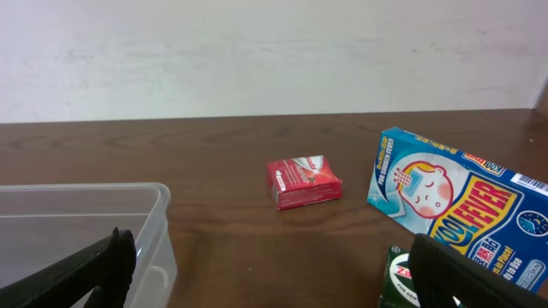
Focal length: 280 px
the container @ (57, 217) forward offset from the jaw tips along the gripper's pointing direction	15 cm
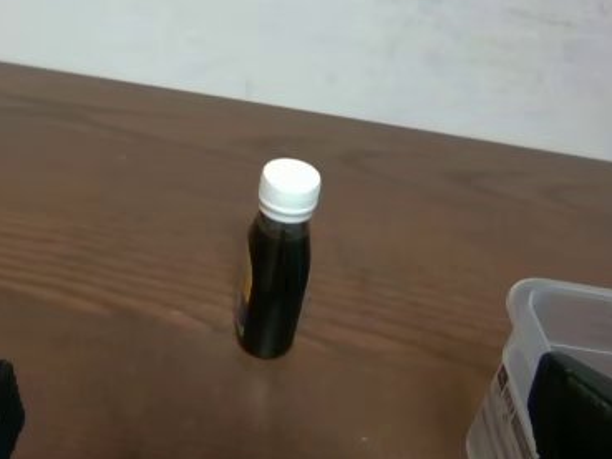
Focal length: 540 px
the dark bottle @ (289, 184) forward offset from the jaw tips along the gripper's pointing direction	16 cm
